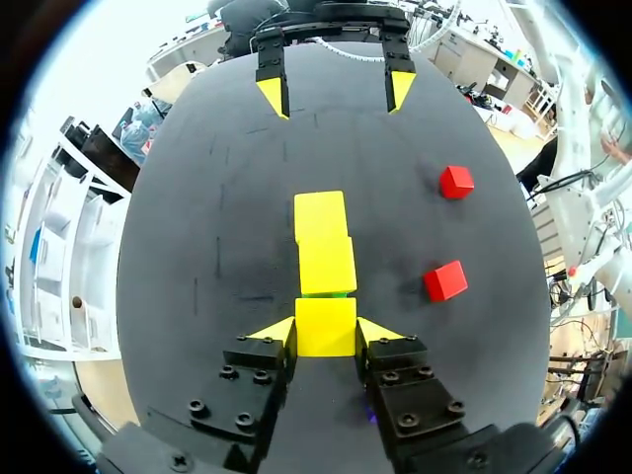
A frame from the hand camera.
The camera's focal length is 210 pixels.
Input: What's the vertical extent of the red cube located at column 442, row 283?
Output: Approximately 0.029 meters
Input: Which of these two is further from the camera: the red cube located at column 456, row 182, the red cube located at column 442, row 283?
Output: The red cube located at column 456, row 182
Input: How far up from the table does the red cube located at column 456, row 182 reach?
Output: Approximately 0.031 meters
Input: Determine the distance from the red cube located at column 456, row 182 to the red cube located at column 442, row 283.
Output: Approximately 0.118 meters
